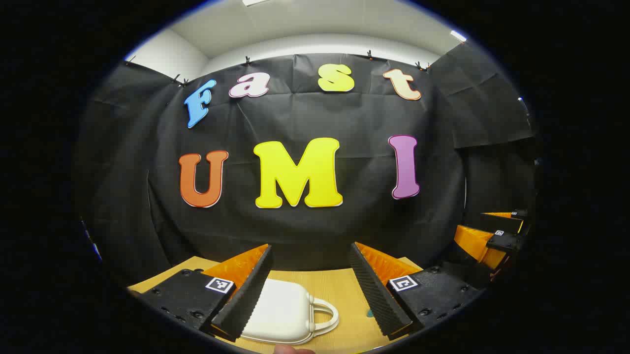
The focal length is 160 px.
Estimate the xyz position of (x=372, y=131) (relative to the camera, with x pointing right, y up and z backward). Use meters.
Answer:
(0.253, 0.235, -0.619)

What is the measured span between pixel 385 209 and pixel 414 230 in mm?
228

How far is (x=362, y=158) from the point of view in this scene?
60.7 cm

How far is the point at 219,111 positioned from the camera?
0.635 m

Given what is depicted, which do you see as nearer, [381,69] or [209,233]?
[209,233]

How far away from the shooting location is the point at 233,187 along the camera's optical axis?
1.972 ft

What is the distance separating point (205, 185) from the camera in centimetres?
60.3

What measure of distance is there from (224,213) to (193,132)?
20.14 inches

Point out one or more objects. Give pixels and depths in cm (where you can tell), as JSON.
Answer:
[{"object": "wooden counter", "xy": [344, 290], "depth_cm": 41.6}, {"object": "white suitcase", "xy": [282, 309]}]

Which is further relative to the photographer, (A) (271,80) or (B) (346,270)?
(A) (271,80)

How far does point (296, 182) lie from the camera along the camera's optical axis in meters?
0.597

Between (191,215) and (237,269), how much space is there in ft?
2.456

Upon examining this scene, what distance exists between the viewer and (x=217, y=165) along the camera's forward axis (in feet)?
2.000

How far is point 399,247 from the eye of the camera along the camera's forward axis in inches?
23.54

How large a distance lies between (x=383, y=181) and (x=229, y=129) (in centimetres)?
73.2

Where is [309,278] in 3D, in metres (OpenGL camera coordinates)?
(-0.017, -0.447, -0.514)

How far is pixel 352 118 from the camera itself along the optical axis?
2.044 feet
